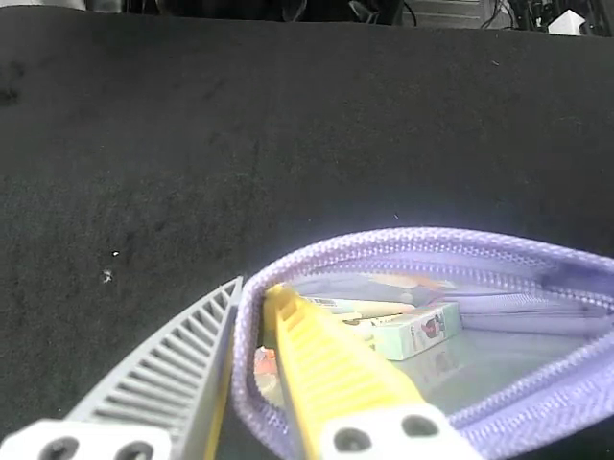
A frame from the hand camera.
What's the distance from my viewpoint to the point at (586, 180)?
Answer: 29.8 cm
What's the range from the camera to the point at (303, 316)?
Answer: 11.6 cm
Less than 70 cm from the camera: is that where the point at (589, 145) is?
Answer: yes
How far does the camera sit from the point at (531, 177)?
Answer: 30.2 cm
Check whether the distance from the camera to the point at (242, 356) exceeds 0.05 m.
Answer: yes
